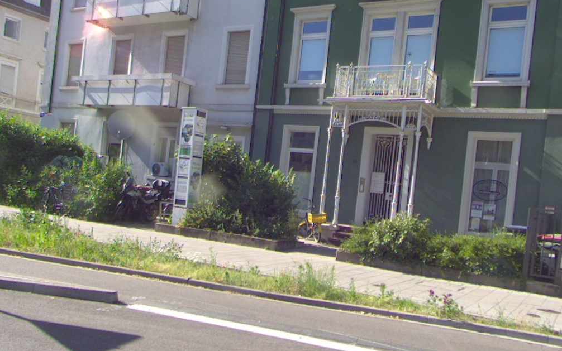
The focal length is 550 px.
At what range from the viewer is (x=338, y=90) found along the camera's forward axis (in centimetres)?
1693

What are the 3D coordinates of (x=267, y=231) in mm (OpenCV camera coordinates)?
(-345, 1407, 14212)

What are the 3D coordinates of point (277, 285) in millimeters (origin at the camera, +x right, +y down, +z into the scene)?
(-53, 1671, 8610)

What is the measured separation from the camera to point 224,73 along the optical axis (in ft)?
68.6

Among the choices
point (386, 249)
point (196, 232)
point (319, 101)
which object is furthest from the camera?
point (319, 101)

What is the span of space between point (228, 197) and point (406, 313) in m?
9.05

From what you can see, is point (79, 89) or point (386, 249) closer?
point (386, 249)

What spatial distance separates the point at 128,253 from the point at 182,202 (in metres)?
5.03

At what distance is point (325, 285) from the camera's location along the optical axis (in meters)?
8.34

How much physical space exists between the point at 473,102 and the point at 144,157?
13.0 m

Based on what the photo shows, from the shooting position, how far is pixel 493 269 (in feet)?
35.7

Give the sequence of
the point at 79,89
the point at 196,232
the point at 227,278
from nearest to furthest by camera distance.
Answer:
the point at 227,278
the point at 196,232
the point at 79,89

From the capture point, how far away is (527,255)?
1067 cm

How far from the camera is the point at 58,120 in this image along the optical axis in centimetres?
2561

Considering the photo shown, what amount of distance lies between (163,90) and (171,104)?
615 millimetres

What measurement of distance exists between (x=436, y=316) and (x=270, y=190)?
8.13 meters

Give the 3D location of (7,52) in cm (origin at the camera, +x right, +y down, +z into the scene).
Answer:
(-1811, -781, 3644)

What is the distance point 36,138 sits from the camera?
2041 centimetres

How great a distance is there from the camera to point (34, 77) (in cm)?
3802

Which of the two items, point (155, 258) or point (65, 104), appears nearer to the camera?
point (155, 258)

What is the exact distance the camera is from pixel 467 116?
16.0 m

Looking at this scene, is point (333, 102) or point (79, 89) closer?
point (333, 102)

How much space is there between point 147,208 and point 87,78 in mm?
9633
